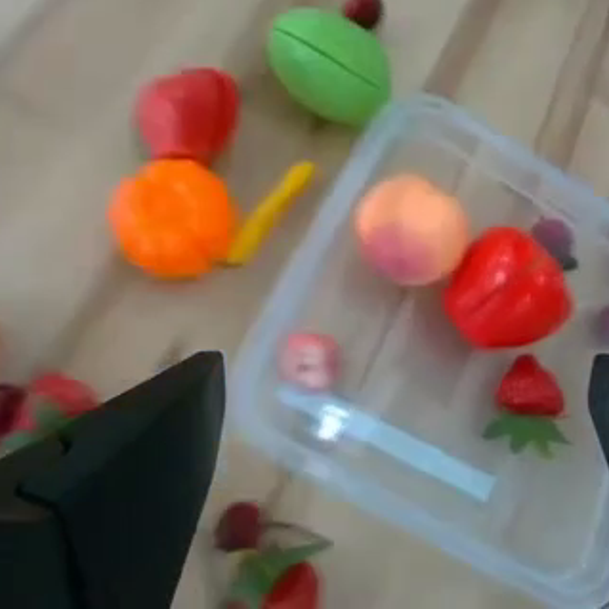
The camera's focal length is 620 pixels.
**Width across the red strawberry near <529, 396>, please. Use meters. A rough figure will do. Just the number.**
0.03

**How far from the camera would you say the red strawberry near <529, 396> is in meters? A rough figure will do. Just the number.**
0.29

